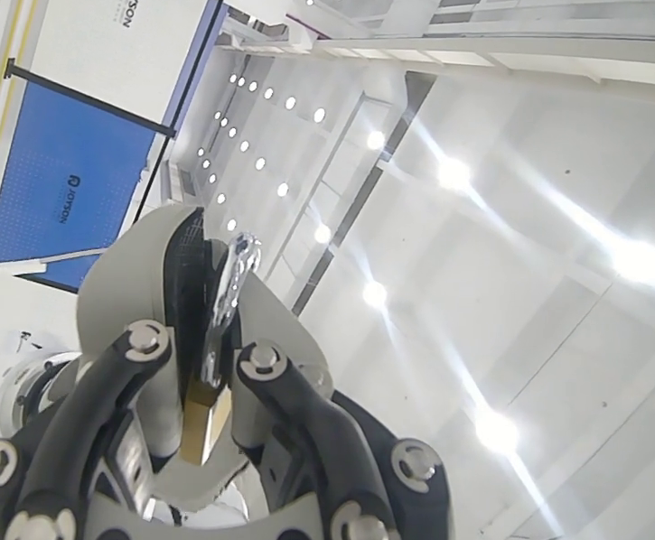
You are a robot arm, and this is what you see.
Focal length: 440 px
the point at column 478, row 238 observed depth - 5.52m
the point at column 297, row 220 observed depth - 7.82m
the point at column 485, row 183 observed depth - 5.55m
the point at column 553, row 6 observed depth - 5.11m
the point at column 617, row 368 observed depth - 4.44m
